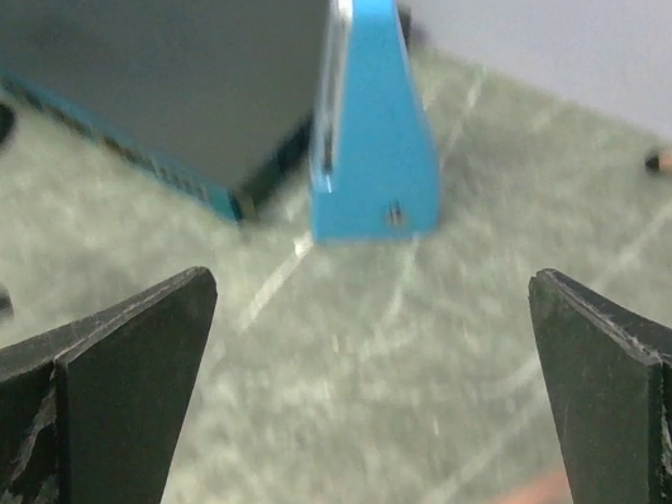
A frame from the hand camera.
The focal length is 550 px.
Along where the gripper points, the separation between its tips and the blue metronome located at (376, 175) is 201 mm.
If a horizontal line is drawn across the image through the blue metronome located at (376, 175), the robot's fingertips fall below it.
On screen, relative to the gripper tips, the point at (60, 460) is lower.
